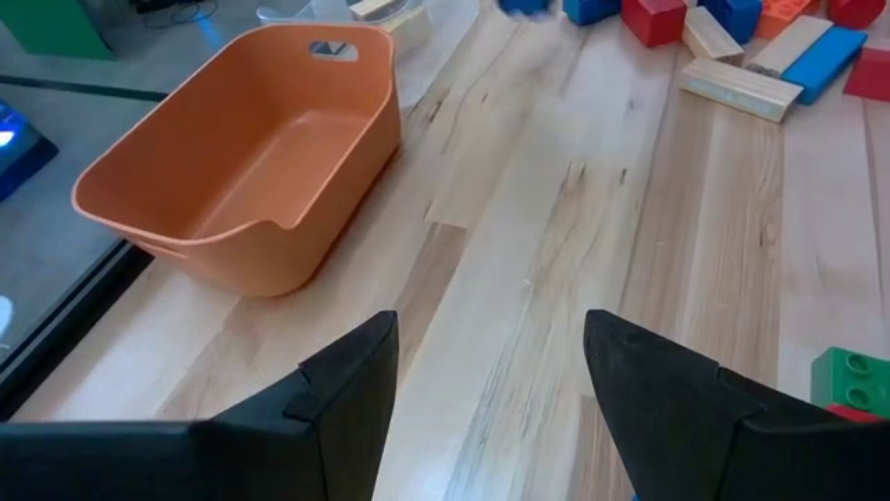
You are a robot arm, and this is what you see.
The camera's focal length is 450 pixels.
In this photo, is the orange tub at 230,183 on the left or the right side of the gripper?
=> left
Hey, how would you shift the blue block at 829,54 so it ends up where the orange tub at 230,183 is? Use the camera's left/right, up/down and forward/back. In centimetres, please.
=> left: 44.8 centimeters, down: 8.5 centimeters and forward: 4.3 centimeters
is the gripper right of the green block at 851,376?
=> no
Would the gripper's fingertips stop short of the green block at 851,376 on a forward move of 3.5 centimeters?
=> yes
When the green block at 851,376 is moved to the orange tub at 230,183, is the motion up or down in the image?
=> up
